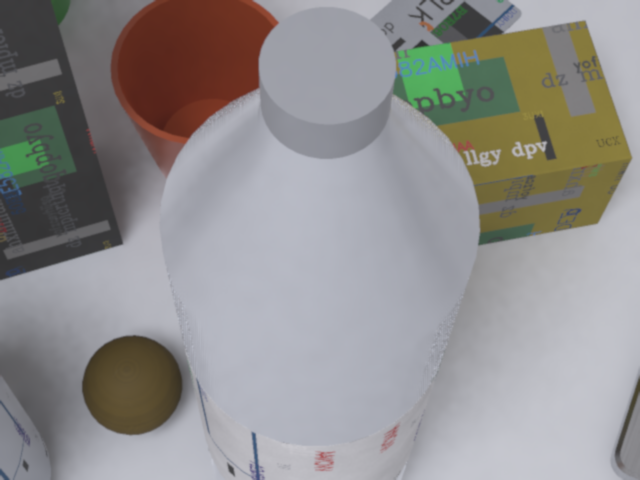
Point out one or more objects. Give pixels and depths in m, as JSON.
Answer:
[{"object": "cup", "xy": [186, 67], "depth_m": 0.604}]

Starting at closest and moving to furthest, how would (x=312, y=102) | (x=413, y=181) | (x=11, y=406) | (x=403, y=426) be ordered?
(x=312, y=102)
(x=413, y=181)
(x=403, y=426)
(x=11, y=406)

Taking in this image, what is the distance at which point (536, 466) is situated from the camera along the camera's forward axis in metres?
0.559

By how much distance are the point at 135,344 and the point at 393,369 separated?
21.4cm

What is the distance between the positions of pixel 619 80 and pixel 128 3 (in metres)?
0.253

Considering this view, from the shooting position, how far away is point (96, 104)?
0.629 metres

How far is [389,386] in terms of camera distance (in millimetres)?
362

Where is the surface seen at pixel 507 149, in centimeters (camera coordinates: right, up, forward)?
(8.0, 3.9, 54.5)

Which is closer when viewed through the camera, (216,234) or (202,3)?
(216,234)

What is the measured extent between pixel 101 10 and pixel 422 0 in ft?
0.541

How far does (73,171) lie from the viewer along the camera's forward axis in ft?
1.710

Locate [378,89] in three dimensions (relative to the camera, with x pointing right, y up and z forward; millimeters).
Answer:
(13, 33, 276)

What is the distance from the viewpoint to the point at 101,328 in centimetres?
58.1

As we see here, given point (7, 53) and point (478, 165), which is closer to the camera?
point (7, 53)

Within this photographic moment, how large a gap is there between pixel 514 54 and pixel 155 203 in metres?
0.182

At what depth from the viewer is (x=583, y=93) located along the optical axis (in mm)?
557

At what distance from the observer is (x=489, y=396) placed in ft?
1.876

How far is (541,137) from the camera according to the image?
1.796 ft
